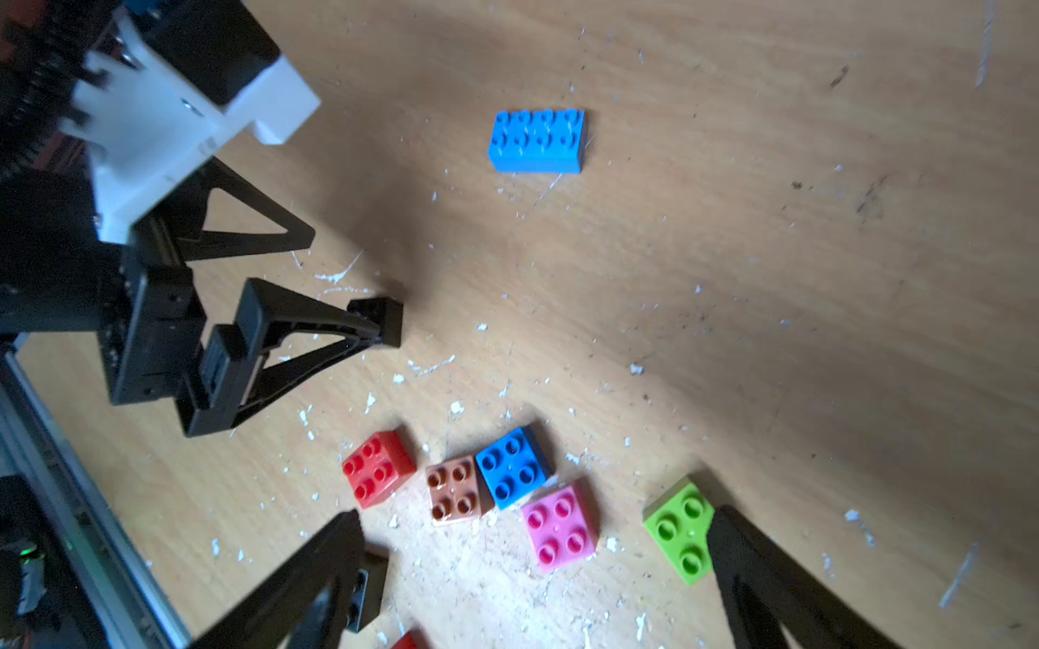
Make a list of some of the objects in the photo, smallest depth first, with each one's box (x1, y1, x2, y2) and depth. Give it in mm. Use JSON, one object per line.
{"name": "lime green toy brick", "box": [644, 477, 714, 585], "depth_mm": 177}
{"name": "red toy brick", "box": [522, 485, 597, 572], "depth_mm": 190}
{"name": "blue toy brick", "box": [476, 428, 547, 509], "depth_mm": 204}
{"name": "brown toy brick", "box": [426, 455, 482, 526], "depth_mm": 211}
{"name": "red toy brick", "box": [343, 431, 416, 509], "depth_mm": 226}
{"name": "blue toy brick", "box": [488, 109, 584, 174], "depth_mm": 238}

